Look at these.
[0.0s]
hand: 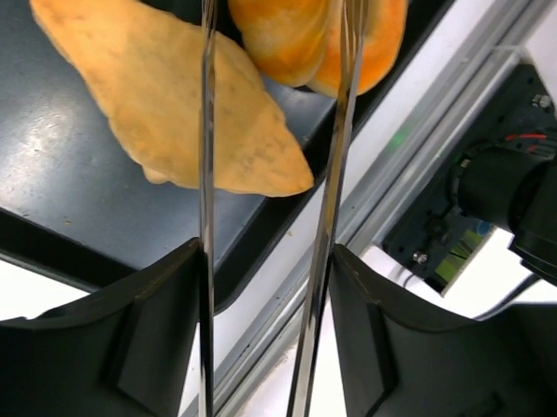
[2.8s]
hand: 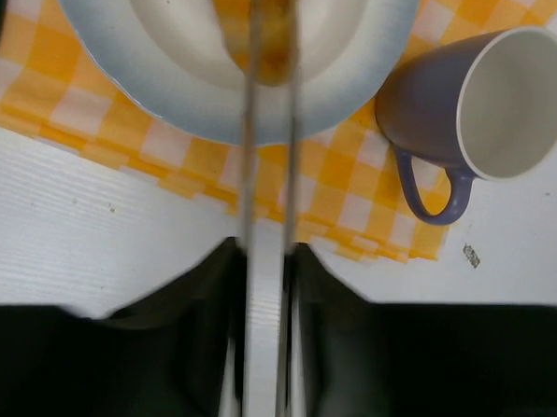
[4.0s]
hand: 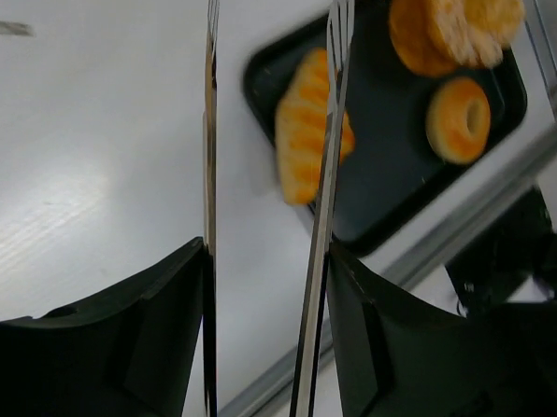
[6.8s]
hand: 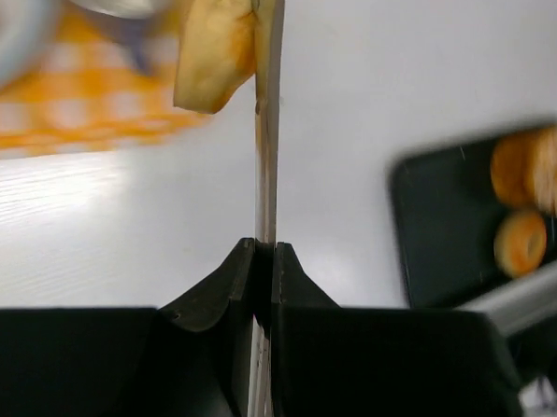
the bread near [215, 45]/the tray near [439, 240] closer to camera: the bread
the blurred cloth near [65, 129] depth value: 341 millimetres
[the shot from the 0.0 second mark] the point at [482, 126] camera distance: 310 millimetres
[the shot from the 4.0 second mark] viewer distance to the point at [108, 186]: 316 millimetres
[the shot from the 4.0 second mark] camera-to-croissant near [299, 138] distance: 319 millimetres
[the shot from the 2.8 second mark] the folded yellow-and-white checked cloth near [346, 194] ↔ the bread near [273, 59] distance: 113 millimetres
